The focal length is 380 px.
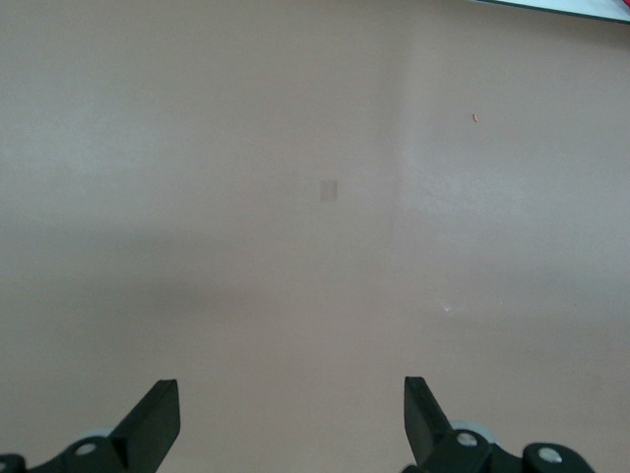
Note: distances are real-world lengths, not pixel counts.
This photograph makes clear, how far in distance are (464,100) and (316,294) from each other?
34.0 centimetres

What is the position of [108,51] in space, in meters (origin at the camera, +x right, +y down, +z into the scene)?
(-0.276, -0.249, 0.498)

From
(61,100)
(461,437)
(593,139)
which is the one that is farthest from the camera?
(593,139)

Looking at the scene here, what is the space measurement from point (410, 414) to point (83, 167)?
1.769 ft

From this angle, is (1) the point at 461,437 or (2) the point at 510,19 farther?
(2) the point at 510,19

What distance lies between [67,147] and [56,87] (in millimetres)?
78

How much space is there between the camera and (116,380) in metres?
0.55

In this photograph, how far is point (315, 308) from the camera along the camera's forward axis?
1.806ft

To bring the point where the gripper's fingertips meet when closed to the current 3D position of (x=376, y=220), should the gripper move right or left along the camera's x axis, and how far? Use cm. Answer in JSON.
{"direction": "right", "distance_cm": 9.3}

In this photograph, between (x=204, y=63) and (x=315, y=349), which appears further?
(x=315, y=349)

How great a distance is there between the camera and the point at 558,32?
1.706ft

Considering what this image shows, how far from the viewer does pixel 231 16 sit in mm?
500

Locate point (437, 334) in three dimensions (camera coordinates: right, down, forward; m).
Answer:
(0.177, 0.138, 0.563)

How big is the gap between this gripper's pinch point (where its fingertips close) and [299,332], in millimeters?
396

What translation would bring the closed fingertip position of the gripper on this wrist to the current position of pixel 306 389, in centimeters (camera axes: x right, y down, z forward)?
(-0.7, 15.8, 40.0)

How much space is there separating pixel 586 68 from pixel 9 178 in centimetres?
80.6

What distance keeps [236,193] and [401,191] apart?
229 millimetres

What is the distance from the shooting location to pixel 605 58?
52.7cm

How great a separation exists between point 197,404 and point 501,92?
0.62 meters

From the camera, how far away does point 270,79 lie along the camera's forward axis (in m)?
0.51

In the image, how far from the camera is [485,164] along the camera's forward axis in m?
0.54

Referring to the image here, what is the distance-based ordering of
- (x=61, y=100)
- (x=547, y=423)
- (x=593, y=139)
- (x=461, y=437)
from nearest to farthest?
(x=461, y=437)
(x=61, y=100)
(x=593, y=139)
(x=547, y=423)

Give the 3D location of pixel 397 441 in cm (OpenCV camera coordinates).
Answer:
(12.1, 30.8, 58.0)

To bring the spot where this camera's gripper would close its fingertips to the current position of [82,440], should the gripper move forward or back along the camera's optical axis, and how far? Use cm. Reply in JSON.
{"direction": "back", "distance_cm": 5.8}

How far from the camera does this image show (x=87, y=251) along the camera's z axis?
1.727ft

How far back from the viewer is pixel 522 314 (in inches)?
22.21
